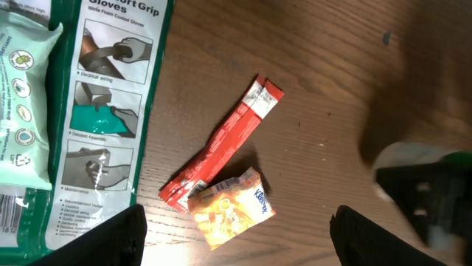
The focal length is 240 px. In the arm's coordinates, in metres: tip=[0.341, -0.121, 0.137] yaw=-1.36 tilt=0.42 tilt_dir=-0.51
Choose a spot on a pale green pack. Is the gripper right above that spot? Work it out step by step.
Pale green pack: pixel (28, 40)
Spot straight below the gripper: (194, 146)
Error right in the picture ~ -0.112 m
Error up in the picture ~ 0.083 m
Picture right, in the arm's axes = (cos(yaw), sin(yaw)) = (cos(-1.36), sin(-1.36)) = (0.209, -0.978)
Picture up, in the arm's axes = (-sin(yaw), cos(yaw)) = (0.978, 0.209)
Move = error right * picture right + error up * picture up = -0.112 * (0.209, -0.978) + 0.083 * (0.978, 0.209) = (0.058, 0.127) m
Target = tip + move = (0.341, -0.121) + (0.058, 0.127) = (0.399, 0.006) m
Length of the move = sqrt(0.058**2 + 0.127**2) = 0.140 m
Lined up (within 0.02 m)? 0.140 >= 0.02, so no
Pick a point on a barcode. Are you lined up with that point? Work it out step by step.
Barcode: pixel (10, 207)
Spot straight below the gripper: (194, 146)
Error right in the picture ~ -0.148 m
Error up in the picture ~ -0.042 m
Picture right, in the arm's axes = (cos(yaw), sin(yaw)) = (cos(-1.36), sin(-1.36)) = (0.209, -0.978)
Picture up, in the arm's axes = (-sin(yaw), cos(yaw)) = (0.978, 0.209)
Move = error right * picture right + error up * picture up = -0.148 * (0.209, -0.978) + (-0.042) * (0.978, 0.209) = (-0.072, 0.136) m
Target = tip + move = (0.341, -0.121) + (-0.072, 0.136) = (0.269, 0.015) m
Length of the move = sqrt((-0.072)**2 + 0.136**2) = 0.154 m
Lined up (within 0.02 m)? 0.154 >= 0.02, so no
